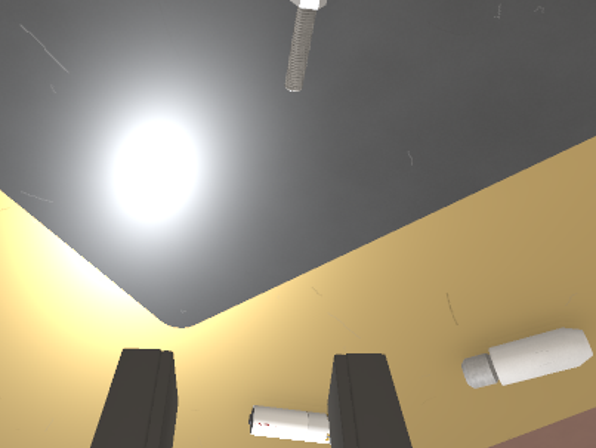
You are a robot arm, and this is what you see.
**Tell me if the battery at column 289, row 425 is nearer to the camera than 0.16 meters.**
no

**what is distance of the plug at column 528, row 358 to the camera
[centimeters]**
~28.2 centimeters

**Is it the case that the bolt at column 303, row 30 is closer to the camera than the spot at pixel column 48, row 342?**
yes

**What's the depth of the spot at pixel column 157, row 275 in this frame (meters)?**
~0.262 meters

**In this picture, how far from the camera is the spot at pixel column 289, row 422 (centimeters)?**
~32.1 centimeters

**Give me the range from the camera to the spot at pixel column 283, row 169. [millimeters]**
~226 millimeters

